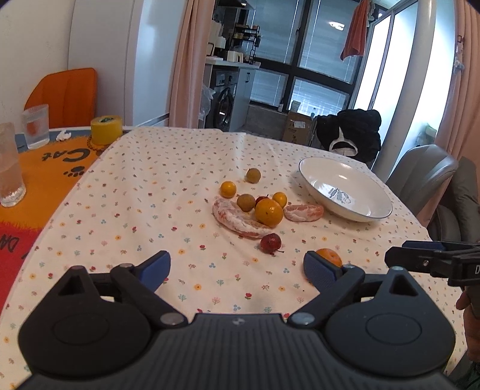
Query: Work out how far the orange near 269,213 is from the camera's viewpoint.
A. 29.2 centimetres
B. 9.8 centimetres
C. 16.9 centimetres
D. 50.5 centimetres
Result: A
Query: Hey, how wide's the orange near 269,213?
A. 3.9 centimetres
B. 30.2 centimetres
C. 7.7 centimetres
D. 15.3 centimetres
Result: A
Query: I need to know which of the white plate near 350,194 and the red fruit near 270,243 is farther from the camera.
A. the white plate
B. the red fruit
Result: A
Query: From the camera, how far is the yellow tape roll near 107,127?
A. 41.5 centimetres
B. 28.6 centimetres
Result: A
